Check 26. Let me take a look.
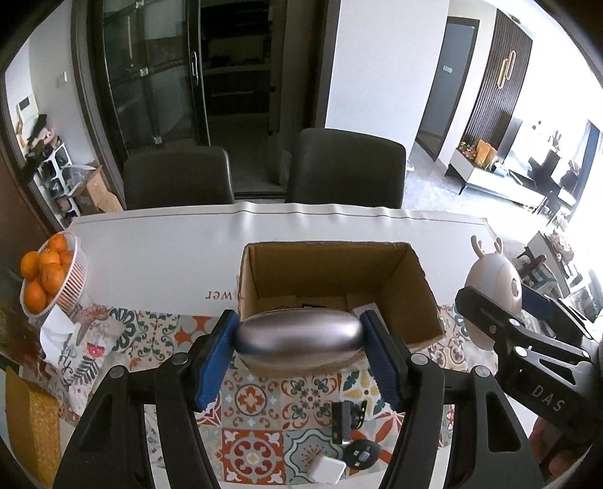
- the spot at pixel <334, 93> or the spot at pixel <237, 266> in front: spot at pixel <237, 266>
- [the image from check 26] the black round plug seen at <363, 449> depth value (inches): 9.4
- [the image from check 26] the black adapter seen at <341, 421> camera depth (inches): 10.5
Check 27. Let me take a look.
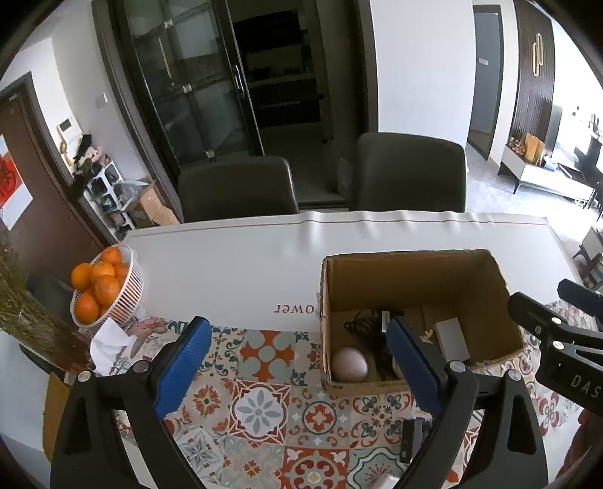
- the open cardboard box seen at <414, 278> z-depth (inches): 11.3
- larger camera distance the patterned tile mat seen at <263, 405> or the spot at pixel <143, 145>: spot at pixel <143, 145>
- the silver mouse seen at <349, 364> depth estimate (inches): 11.3
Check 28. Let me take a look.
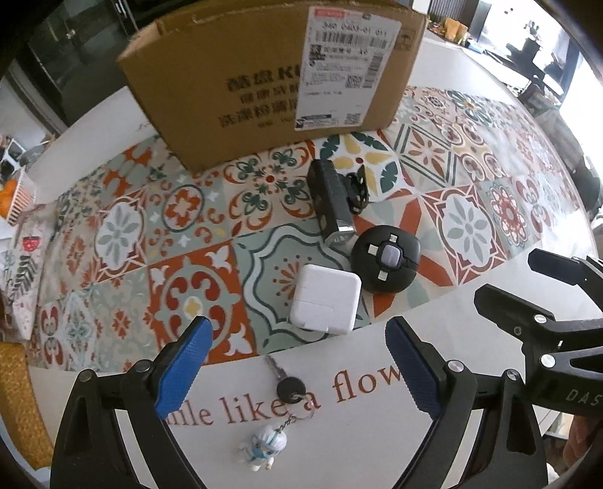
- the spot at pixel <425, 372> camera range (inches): 2.7
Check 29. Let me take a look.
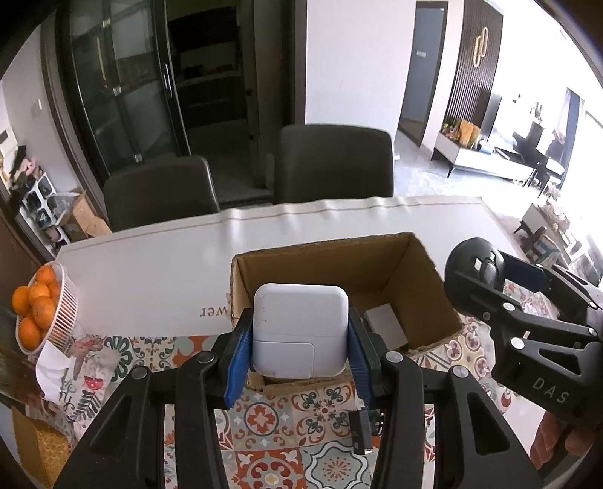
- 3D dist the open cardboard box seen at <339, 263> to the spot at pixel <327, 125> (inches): 20.5
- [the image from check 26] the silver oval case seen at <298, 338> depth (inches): 3.9
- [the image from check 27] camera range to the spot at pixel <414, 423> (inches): 8.8
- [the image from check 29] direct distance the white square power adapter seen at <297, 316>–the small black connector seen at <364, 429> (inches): 10.3
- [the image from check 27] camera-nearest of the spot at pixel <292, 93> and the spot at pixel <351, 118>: spot at pixel <351, 118>
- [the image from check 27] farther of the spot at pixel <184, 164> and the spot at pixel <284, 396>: spot at pixel <184, 164>
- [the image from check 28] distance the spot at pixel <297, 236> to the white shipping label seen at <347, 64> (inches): 6.1
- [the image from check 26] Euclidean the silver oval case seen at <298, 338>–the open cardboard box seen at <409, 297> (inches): 10.6
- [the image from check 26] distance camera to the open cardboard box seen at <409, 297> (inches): 12.2
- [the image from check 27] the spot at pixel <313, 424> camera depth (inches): 10.7
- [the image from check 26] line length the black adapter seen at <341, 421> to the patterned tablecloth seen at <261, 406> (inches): 4.9
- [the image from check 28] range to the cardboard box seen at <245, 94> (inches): 5.7
